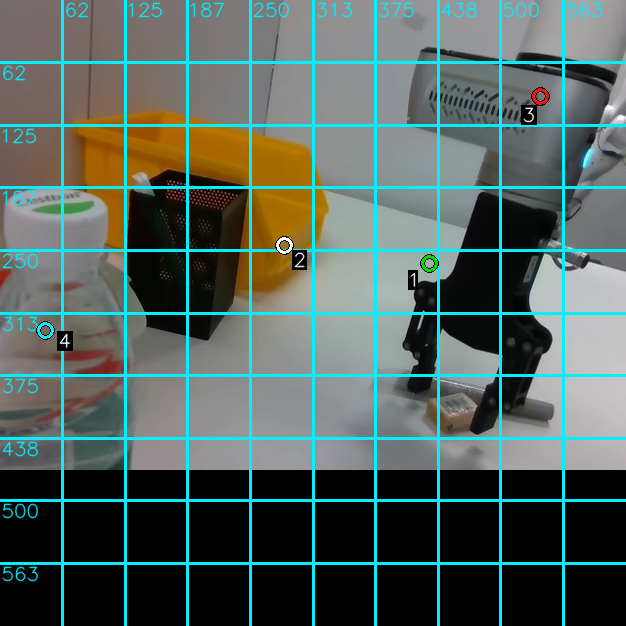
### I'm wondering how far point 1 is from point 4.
56.2 cm.

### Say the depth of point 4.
19.7 cm.

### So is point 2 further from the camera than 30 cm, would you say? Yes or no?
Yes.

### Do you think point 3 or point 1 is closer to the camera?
Point 3.

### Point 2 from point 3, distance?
29.1 cm.

